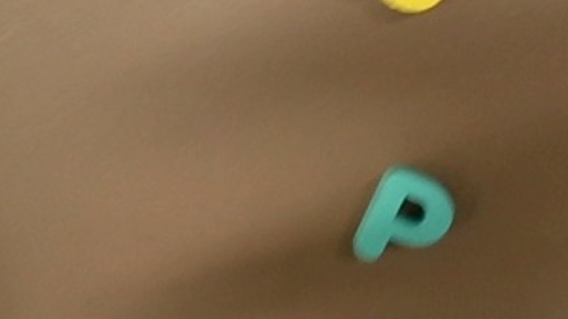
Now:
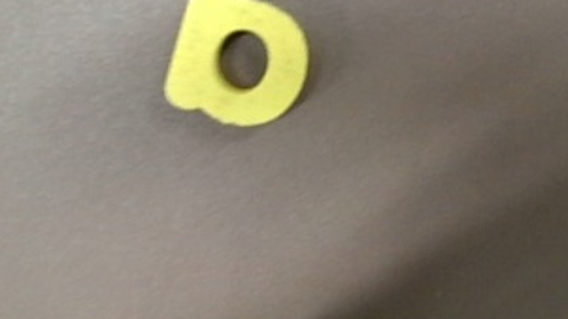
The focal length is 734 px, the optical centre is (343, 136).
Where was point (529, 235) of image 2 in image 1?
[566, 117]
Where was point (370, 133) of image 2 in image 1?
[479, 32]
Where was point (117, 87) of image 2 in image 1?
out of view
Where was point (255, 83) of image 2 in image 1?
out of view
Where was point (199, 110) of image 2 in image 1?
out of view
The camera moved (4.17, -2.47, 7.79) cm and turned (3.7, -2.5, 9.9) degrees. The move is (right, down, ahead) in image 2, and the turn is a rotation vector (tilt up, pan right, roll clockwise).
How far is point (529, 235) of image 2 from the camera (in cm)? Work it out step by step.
In image 1: (566, 117)
Lens distortion: small
Corrected for the turn = (566, 117) rotated by (-3.7, 2.5, -9.9) degrees = (598, 123)
Shift in y = 123 - 235 = -112 px
Pixels from centre = 123 - 136 = -13 px
Depth = (focal length * move down - pixels from centre * move ahead) / shift = (734 * (-2.47) - (-13) * 7.79) / (-112) = (-1812.98 - (-101.27)) / (-112) = -1711.71 / (-112) = 15.3 cm
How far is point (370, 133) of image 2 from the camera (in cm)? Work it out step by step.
In image 1: (479, 32)
Lens distortion: small
Corrected for the turn = (479, 32) rotated by (-3.7, 2.5, -9.9) degrees = (495, 55)
Shift in x = 495 - 370 = 125 px
Pixels from centre = 495 - 343 = 152 px
Depth = (focal length * move right - pixels from centre * move ahead) / shift = (734 * 4.17 - 152 * 7.79) / 125 = (3060.78 - 1184.08) / 125 = 1876.7 / 125 = 15.0 cm
